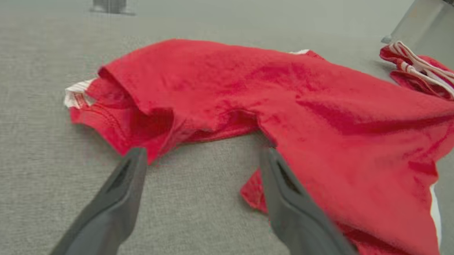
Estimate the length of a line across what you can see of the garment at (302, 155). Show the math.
Actual size: about 31.4 cm
Edge pixels: (91, 80), (435, 202)
Size in pixels = sqrt((435 - 91)^2 + (202 - 80)^2) = 365 px
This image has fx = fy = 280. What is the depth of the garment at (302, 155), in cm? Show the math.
Depth = focal length * actual size / size in pixels = 280 * 31.4 / 365 = 24.1 cm
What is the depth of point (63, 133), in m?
0.208
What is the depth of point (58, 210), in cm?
17.0
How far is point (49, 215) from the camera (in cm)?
16.7
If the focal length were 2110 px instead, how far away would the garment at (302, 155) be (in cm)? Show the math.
Depth = focal length * actual size / size in pixels = 2110 * 31.4 / 365 = 181.5 cm
